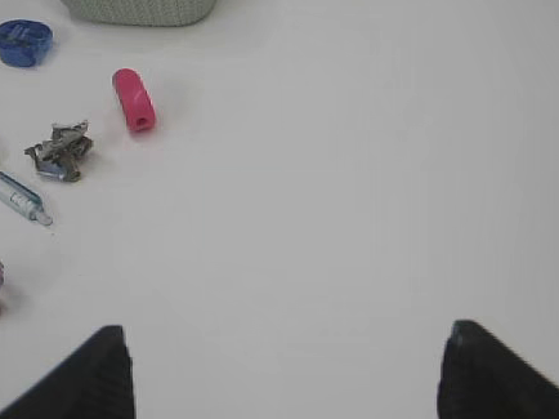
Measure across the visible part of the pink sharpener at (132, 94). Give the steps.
Real span ≈ 4.5 cm
Opposite edges: (124, 69), (145, 133)
Span in the image = √((145 - 124)² + (133 - 69)²) = 67 px
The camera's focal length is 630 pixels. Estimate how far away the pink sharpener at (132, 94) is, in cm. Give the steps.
Distance from the camera = focal length × real span / span in the image = 630 × 4.5 / 67 = 42.3 cm
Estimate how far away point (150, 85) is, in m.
0.48
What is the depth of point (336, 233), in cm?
39.9
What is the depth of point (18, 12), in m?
0.53
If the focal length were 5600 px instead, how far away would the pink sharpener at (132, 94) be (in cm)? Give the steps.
Distance from the camera = focal length × real span / span in the image = 5600 × 4.5 / 67 = 376.1 cm
